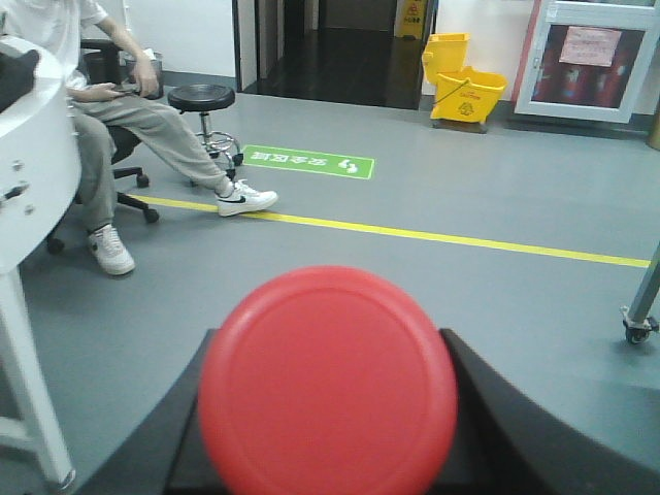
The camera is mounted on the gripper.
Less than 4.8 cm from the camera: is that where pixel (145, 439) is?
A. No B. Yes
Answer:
A.
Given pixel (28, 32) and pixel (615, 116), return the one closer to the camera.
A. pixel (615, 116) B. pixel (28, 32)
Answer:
B.
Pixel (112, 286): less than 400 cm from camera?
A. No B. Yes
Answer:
B.
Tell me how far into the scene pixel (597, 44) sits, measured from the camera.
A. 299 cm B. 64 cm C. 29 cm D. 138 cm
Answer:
A.
